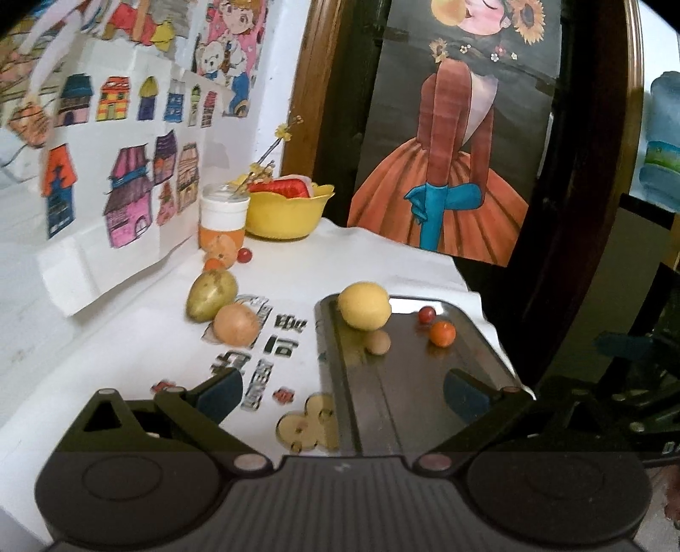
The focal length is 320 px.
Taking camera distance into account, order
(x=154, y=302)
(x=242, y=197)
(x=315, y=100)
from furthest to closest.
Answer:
1. (x=315, y=100)
2. (x=242, y=197)
3. (x=154, y=302)

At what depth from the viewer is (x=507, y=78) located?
2.388 ft

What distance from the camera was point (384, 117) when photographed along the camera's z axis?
2.696 feet

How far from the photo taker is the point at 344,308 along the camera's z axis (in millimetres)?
368

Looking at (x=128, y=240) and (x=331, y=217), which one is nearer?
(x=128, y=240)

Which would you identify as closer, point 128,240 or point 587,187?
point 128,240

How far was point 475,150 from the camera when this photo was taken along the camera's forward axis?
2.795ft

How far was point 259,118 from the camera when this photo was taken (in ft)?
2.092

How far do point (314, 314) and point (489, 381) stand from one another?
0.748 feet

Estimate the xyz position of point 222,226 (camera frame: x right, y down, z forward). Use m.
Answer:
(-0.192, -0.111, 0.472)

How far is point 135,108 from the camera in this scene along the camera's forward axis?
0.775 ft

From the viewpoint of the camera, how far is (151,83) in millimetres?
242

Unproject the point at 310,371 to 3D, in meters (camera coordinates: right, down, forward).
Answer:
(-0.031, 0.075, 0.302)

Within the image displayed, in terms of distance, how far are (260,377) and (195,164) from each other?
35.1 cm

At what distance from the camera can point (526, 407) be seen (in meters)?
0.081

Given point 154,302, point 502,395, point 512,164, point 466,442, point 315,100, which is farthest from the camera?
point 512,164

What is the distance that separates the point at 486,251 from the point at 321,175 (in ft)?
2.007

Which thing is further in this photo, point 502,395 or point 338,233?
point 338,233

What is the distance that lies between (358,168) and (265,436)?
84.4 centimetres

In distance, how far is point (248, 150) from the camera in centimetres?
63.9

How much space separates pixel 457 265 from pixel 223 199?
0.825m

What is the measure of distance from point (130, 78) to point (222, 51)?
0.240 m

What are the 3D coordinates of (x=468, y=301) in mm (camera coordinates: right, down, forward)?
(210, 10, 499)
